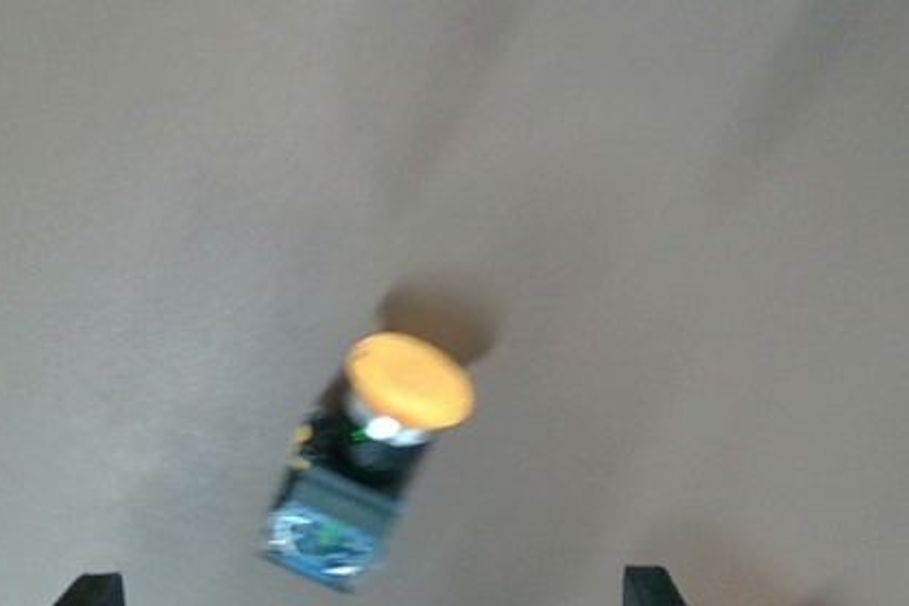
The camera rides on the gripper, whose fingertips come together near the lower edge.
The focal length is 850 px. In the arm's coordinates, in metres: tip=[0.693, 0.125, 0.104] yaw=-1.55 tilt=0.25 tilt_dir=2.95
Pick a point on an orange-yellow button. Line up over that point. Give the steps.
Orange-yellow button: pixel (404, 376)
Spot straight below the gripper: (410, 395)
Error right in the image ≈ -0.003 m
Error up in the image ≈ 0.003 m
Image right, in the arm's axes = (cos(yaw), sin(yaw)) = (cos(-1.55), sin(-1.55)) = (0.021, -1.000)
Image up, in the arm's axes = (-sin(yaw), cos(yaw)) = (1.000, 0.021)
Move = error right × image right + error up × image up = -0.003 × (0.021, -1.000) + 0.003 × (1.000, 0.021) = (0.003, 0.003) m
Target = tip + move = (0.693, 0.125) + (0.003, 0.003) = (0.696, 0.128) m
Length of the move = √(0.003² + 0.003²) = 0.004 m
Lined up to begin with (within 0.02 m)? 0.004 < 0.02, so yes
